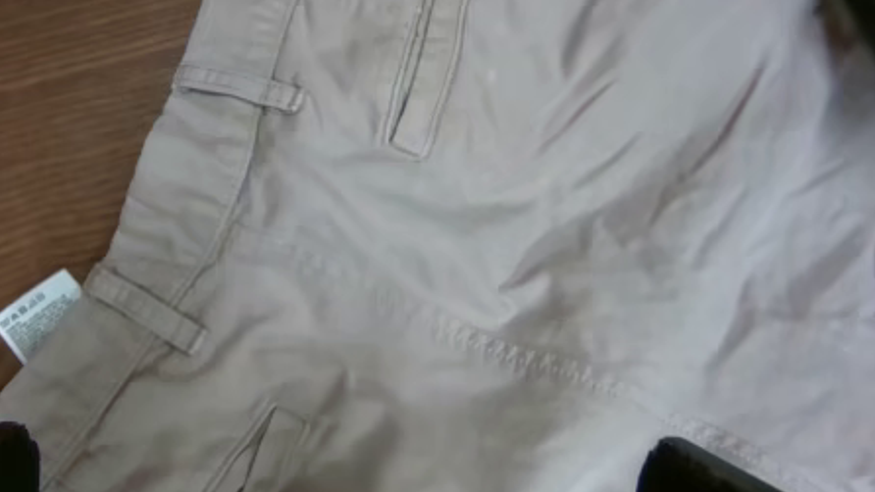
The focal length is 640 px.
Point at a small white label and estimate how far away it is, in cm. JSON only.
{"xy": [24, 322], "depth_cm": 27.0}
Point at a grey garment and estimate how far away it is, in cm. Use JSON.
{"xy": [544, 224], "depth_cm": 30.4}
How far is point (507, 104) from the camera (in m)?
0.306
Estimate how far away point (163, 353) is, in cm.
27.7
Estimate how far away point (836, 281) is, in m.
0.323
